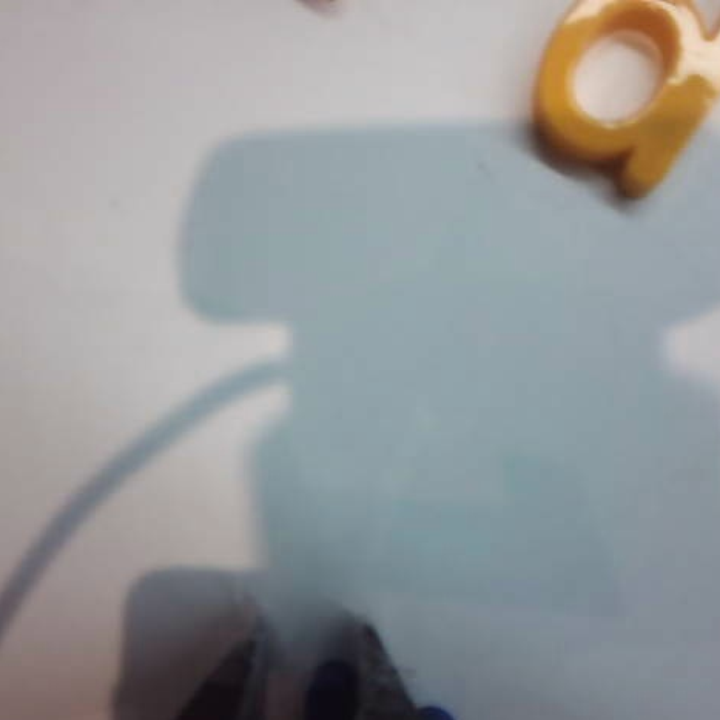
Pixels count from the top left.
left/right + up/down from the tool axis to the yellow letter
A rough figure will do.
Right: 5 cm; up: 7 cm

Along the approach direction, how far is the yellow letter past the fingertips? A rough figure will do.
4 cm

